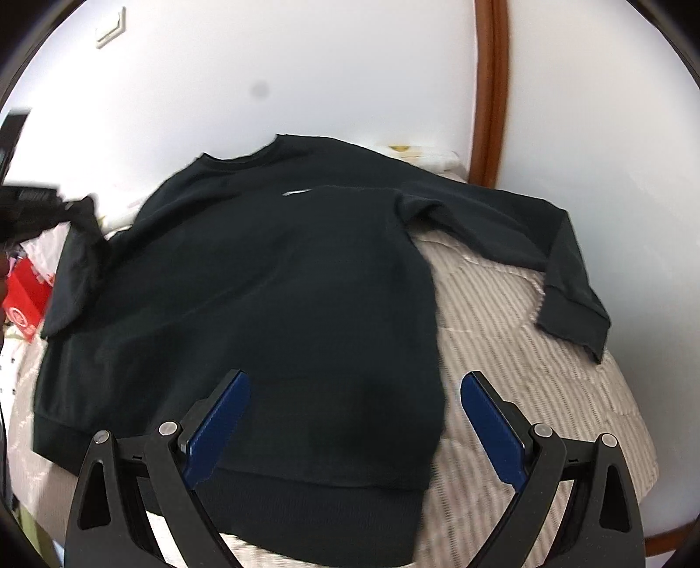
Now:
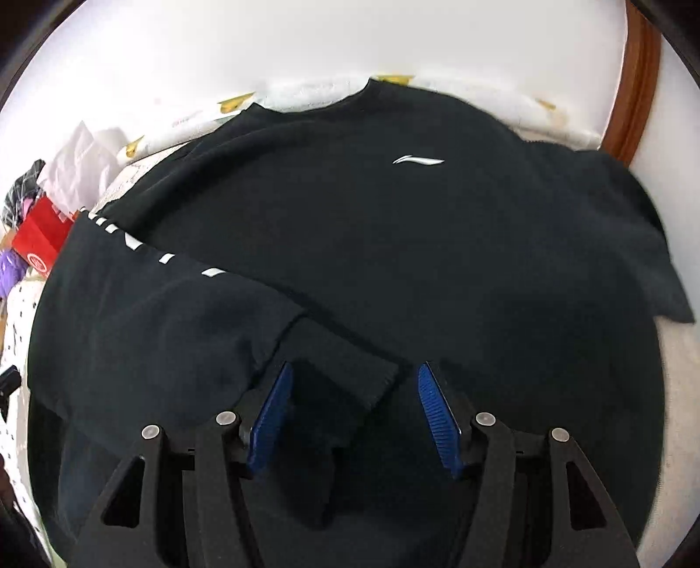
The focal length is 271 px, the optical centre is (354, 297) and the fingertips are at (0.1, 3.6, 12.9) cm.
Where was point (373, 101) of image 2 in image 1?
[278, 150]
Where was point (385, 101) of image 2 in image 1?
[287, 149]
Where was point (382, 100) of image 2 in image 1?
[285, 149]
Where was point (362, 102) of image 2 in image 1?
[270, 154]
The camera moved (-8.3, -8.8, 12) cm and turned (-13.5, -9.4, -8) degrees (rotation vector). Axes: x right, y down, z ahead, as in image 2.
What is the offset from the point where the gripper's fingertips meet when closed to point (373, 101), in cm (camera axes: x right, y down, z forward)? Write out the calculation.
Match in image 1: (278, 150)
Lens distortion: too large to triangulate
Depth: about 23.1 cm
Right of the camera: about 2.0 cm
Down from the camera: about -20.9 cm
Offset = (right, down, depth) - fingertips = (2.0, -20.9, 23.1) - (0.1, 3.6, 12.9) = (1.9, -24.5, 10.2) cm
Is that point where the fingertips would close? no
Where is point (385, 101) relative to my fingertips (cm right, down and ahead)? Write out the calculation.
Match in image 1: (287, 149)
Lens distortion: too large to triangulate
Depth: about 23.0 cm
Right of the camera: about 3.3 cm
Down from the camera: about -20.9 cm
Offset = (right, down, depth) - fingertips = (3.3, -20.9, 23.0) - (0.1, 3.6, 12.9) = (3.2, -24.5, 10.1) cm
Is that point where the fingertips would close? no
